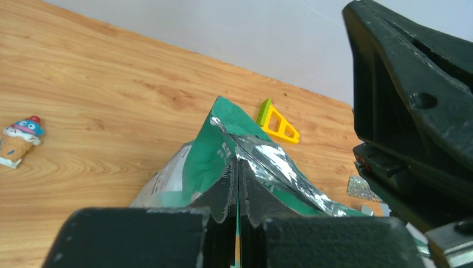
Does the end effector need a leftward or rightward shift to align with the small figurine at column 22, row 133?
left

how much further does the gripper need to advance to be level with the small figurine at column 22, row 133
Give it in inches.
5.3

